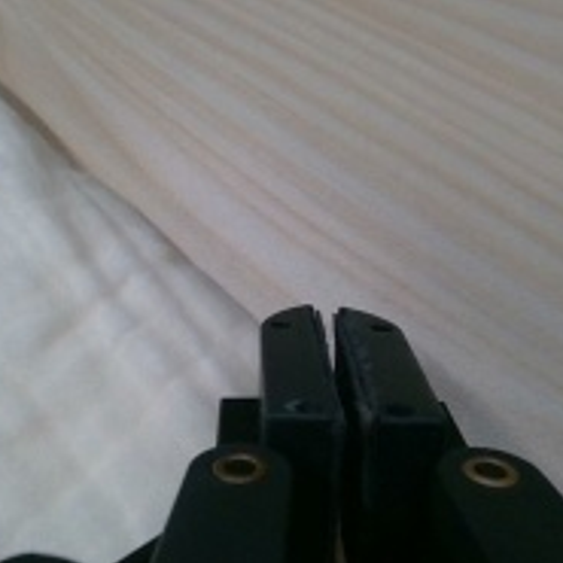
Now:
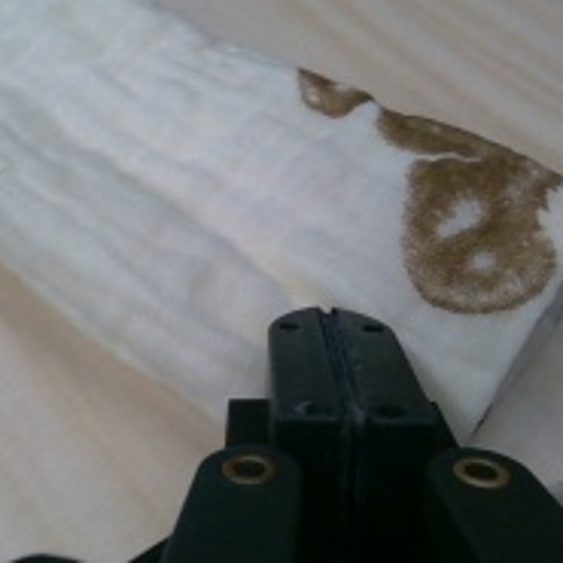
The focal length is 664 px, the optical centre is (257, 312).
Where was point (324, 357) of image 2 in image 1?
on the gripper
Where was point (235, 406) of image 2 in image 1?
on the gripper
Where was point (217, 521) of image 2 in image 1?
on the gripper
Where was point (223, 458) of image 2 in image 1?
on the gripper
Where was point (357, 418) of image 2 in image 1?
on the gripper
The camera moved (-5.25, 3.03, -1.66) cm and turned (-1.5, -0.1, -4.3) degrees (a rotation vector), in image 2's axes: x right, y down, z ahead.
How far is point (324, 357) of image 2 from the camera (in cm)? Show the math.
Same point in image 1: it moves with the camera, so can't triangulate
Estimated depth ≈ 8.7 cm
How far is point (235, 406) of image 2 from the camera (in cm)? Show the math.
Same point in image 1: it moves with the camera, so can't triangulate
Estimated depth ≈ 8.5 cm
